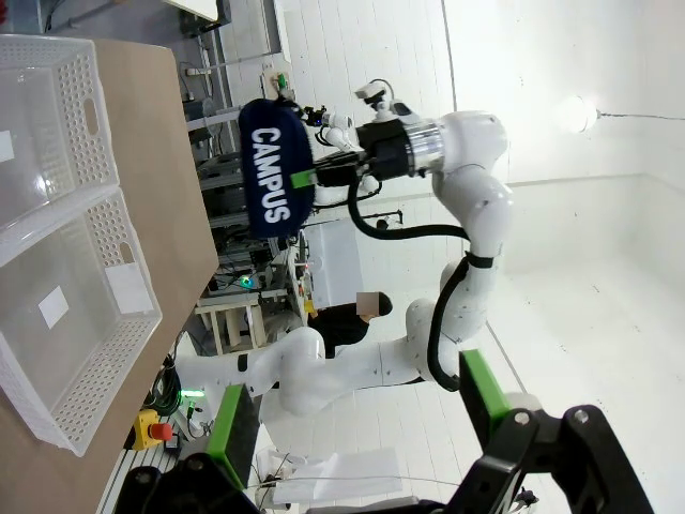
Which one is deeper in the image, pixel column 25, row 213 or the pouch seen at column 270, row 172? Reply in plain English.

The pouch seen at column 270, row 172 is more distant.

Tell me which of pixel column 633, row 231 and pixel column 331, row 497 sits nearer to the lens. Reply in plain English.

The closer one is pixel column 331, row 497.

In this picture, how far from the camera is pixel column 179, row 29? Reply in plain English.

About 8.9ft from the camera.

If you measured straight from pixel column 633, row 231 to the pouch seen at column 270, row 172 with a ruler, what would you get? Reply in plain English.

That's roughly 17.7ft.

Estimate the camera's range to pixel column 667, row 195. Reply in plain English.

I'd say 11.3ft.

please estimate depth for pixel column 506, row 301
Reply in plain English.

Depth: 13.7ft.

how far away is pixel column 556, row 209 from the camera in this shot
Reply in plain English.

I'd say 13.7ft.

